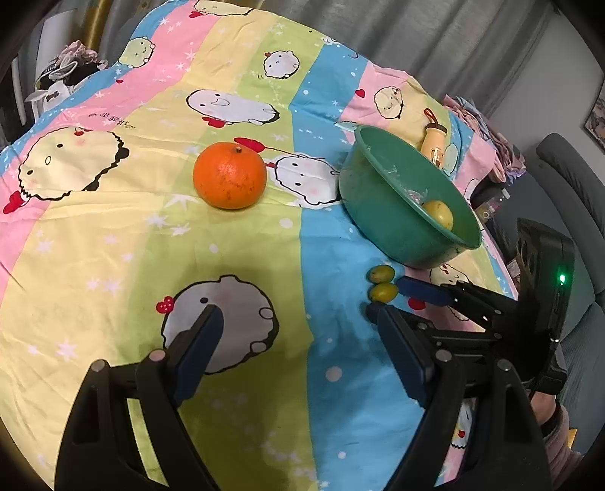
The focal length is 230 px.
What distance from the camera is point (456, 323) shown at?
0.716 feet

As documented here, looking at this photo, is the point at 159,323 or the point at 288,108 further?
the point at 288,108

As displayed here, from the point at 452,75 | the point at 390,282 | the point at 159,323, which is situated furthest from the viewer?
the point at 452,75

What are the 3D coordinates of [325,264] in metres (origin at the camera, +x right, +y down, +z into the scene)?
(0.018, 0.015, 0.196)

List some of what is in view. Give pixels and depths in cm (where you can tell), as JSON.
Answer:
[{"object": "grey sofa", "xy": [575, 212]}, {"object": "green bowl", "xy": [382, 212], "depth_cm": 20.6}, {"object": "orange", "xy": [230, 176], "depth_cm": 16.4}, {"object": "red strap", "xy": [430, 114], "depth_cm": 49.7}, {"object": "yellow-green apple", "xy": [439, 213], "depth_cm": 27.2}]

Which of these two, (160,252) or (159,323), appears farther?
(160,252)

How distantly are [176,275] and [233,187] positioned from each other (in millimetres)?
78

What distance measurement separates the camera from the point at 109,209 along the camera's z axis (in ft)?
0.449

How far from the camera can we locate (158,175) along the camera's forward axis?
0.178 metres

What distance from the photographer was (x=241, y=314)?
141mm

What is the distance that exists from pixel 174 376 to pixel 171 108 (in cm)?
35.0

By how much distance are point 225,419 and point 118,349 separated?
0.241 feet

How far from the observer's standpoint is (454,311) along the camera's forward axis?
0.751 feet

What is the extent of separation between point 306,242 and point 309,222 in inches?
0.97

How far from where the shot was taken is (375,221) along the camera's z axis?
217 millimetres

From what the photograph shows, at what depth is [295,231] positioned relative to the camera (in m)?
0.205

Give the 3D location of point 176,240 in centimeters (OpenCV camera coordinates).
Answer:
(-9.4, -0.5, 15.2)

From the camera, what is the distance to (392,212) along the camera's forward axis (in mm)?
197
